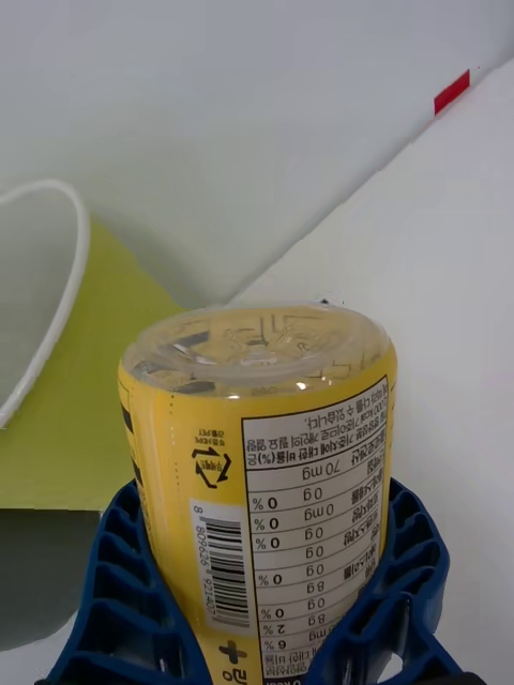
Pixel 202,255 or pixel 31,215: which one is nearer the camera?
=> pixel 31,215
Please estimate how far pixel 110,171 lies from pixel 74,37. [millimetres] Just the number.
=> 86
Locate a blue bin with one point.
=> blue bin not visible
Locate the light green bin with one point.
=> 75,428
